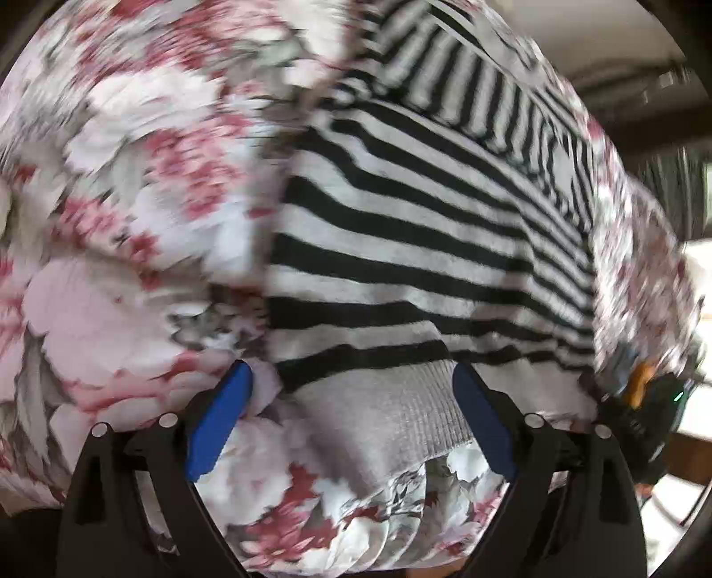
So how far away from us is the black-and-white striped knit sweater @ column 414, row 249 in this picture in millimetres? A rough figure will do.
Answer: 174 mm from the camera.
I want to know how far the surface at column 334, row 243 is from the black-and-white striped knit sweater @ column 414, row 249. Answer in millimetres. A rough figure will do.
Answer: Best guess: 58 mm.
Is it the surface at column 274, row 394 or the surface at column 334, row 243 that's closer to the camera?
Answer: Looks like the surface at column 274, row 394.
